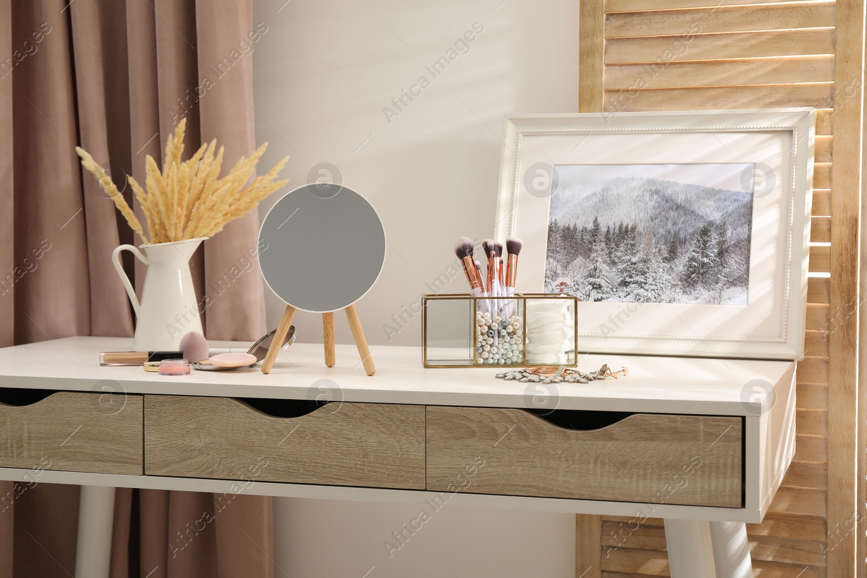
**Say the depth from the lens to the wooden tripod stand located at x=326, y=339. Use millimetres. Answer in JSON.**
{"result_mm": 1219}

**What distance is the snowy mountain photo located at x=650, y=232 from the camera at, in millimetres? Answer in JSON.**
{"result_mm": 1329}

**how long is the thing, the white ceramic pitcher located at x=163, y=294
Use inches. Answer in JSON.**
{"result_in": 6.1}

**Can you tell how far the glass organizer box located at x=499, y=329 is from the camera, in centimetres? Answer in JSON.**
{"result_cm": 118.9}

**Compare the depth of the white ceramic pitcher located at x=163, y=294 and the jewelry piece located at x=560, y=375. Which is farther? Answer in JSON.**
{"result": "white ceramic pitcher"}

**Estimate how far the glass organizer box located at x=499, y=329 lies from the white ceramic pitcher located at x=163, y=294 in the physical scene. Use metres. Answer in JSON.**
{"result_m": 0.492}

